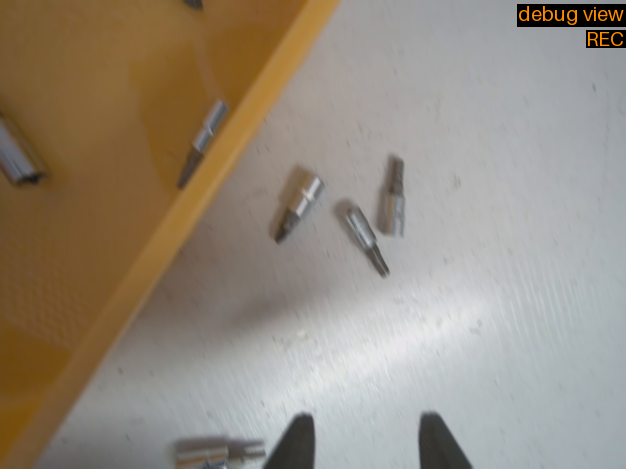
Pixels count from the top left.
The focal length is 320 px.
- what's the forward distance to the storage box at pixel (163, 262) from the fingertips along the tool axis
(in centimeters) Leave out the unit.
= 0.7
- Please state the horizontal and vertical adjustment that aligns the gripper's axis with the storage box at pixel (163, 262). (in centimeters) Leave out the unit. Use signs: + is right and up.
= [-4.5, 4.5]
